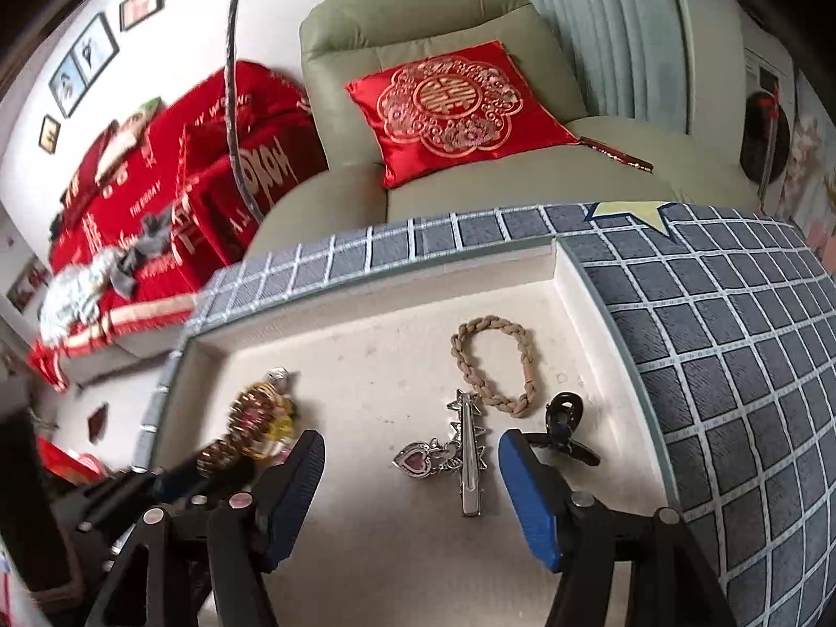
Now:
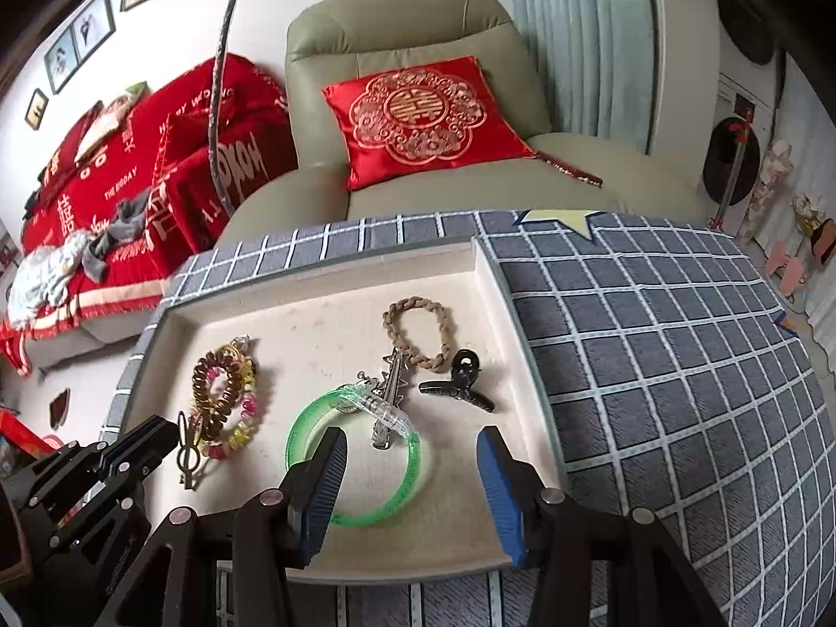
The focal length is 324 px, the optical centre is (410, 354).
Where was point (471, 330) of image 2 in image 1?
[558, 356]
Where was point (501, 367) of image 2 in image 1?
[600, 404]
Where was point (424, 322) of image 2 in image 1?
[502, 348]
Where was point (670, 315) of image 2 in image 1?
[758, 324]
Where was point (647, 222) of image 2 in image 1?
[718, 213]
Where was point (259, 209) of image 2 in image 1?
[289, 215]
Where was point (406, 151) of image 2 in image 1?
[444, 144]
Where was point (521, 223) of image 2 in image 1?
[593, 218]
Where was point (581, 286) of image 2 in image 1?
[671, 295]
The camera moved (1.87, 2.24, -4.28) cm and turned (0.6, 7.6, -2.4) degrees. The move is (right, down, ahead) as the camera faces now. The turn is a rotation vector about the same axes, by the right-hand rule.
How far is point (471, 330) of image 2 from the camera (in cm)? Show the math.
Same point in image 1: (558, 356)
Lens distortion: too large to triangulate
Depth by eye ~ 21.6 cm
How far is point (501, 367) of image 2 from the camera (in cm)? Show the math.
Same point in image 1: (600, 404)
Lens distortion: too large to triangulate
Depth by eye ~ 19.6 cm
